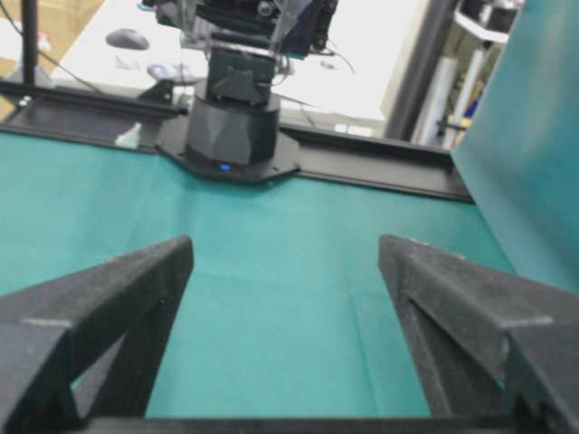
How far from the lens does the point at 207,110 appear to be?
2.114 ft

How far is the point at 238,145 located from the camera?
26.06 inches

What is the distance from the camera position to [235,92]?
2.075 ft

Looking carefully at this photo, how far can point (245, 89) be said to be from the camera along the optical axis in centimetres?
63.1

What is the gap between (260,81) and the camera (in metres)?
0.629
